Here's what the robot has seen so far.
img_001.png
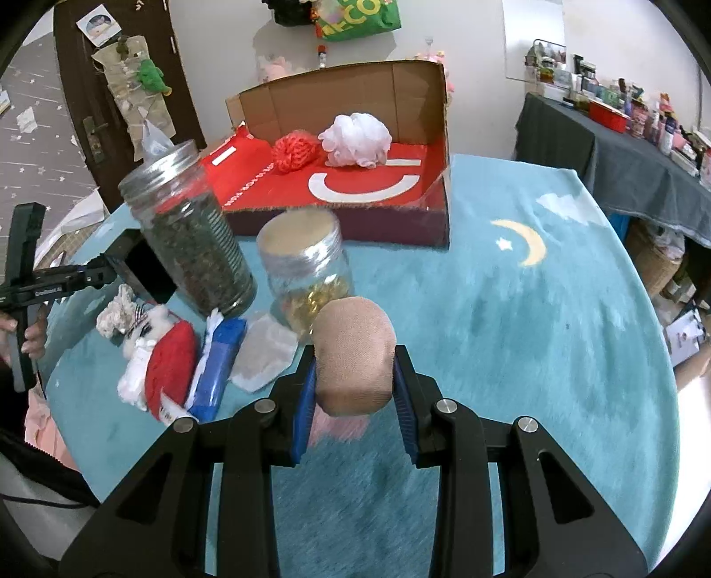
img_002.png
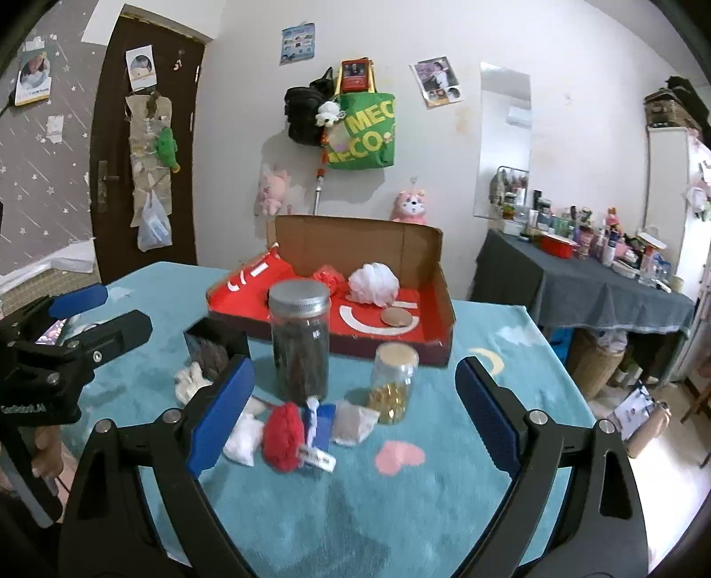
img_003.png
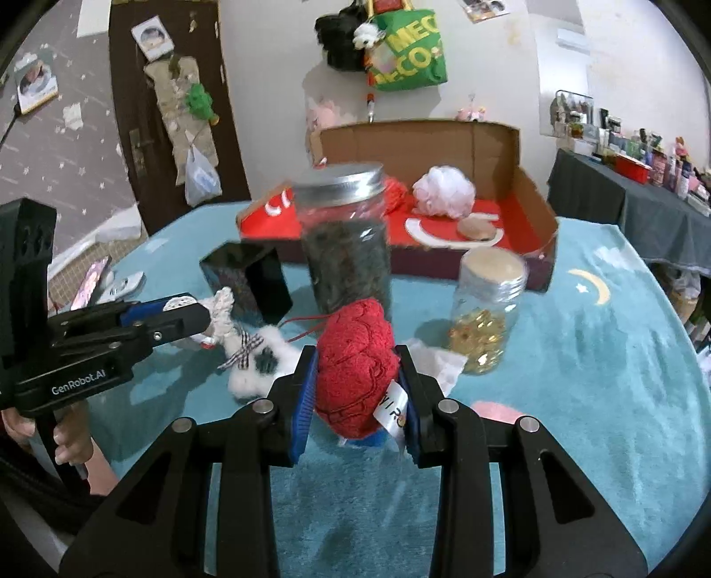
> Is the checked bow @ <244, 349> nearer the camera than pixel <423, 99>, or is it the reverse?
The checked bow @ <244, 349>
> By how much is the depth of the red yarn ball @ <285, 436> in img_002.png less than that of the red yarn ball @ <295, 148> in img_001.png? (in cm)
14.1 centimetres
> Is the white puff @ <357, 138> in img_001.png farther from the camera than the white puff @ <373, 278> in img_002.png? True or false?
False
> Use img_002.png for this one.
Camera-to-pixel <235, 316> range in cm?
Approx. 36.2 centimetres
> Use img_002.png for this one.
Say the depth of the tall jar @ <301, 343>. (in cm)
Approx. 24.0 centimetres
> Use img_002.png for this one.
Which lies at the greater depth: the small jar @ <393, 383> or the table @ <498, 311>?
The table
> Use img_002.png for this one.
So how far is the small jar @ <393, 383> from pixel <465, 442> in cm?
Approx. 10.3 centimetres
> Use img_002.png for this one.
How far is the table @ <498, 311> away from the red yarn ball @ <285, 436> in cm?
Approx. 47.4 centimetres
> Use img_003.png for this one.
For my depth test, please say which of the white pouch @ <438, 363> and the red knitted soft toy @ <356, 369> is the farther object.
The white pouch
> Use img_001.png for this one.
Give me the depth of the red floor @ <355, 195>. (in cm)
Approx. 28.7 centimetres
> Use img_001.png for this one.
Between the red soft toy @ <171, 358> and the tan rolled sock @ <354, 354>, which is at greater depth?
The red soft toy
